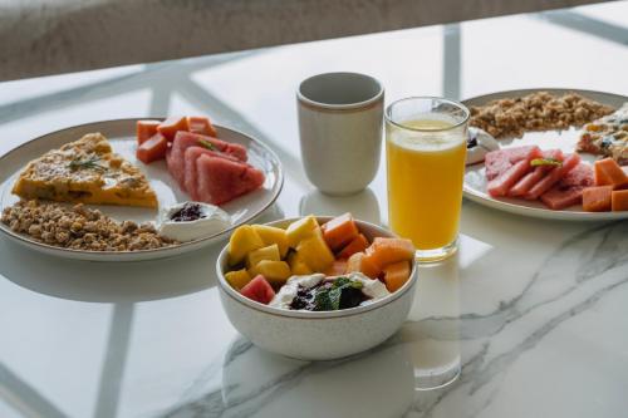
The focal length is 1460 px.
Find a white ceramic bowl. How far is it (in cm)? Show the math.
Pixel: (317, 324)
Endpoints: (229, 319), (407, 314)
Span in pixels = sqrt((407 - 229)**2 + (319 - 314)**2) = 178 px
Real span ~ 12.7 cm
Depth = focal length * real span / span in pixels = 1460 * 12.7 / 178 = 104.2 cm
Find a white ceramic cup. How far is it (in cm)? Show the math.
Pixel: (341, 129)
Endpoints: (341, 73), (341, 193)
Span in pixels = 193 - 73 = 120 px
Real span ~ 10.6 cm
Depth = focal length * real span / span in pixels = 1460 * 10.6 / 120 = 129.0 cm
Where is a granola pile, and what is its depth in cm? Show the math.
Pixel: (535, 113)
Endpoints: (470, 121), (612, 108)
Span in pixels = sqrt((612 - 470)**2 + (121 - 108)**2) = 143 px
Real span ~ 13.5 cm
Depth = focal length * real span / span in pixels = 1460 * 13.5 / 143 = 137.8 cm
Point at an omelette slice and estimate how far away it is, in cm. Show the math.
Pixel: (86, 176)
Endpoints: (21, 172), (147, 181)
Span in pixels = sqrt((147 - 21)**2 + (181 - 172)**2) = 126 px
Real span ~ 11.0 cm
Depth = focal length * real span / span in pixels = 1460 * 11.0 / 126 = 127.5 cm
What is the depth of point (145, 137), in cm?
135.9
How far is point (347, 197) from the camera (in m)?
1.30
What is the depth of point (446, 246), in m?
1.20
